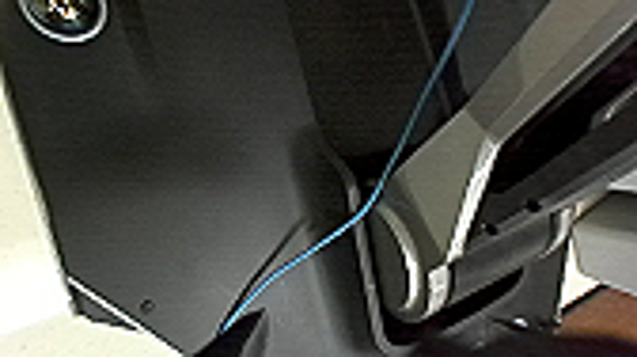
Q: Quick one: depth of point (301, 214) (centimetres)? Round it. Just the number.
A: 31
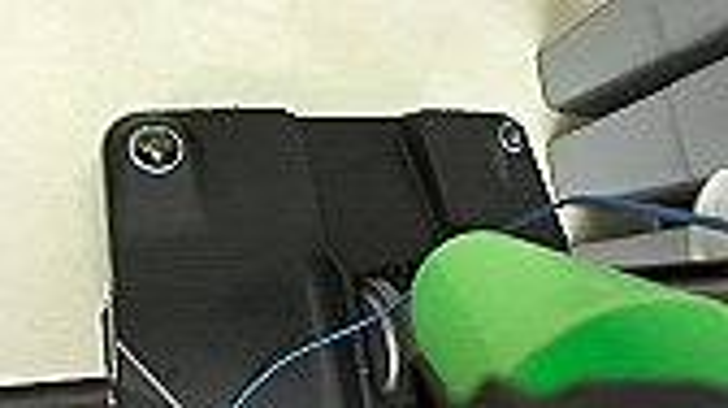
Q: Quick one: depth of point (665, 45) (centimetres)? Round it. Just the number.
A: 88
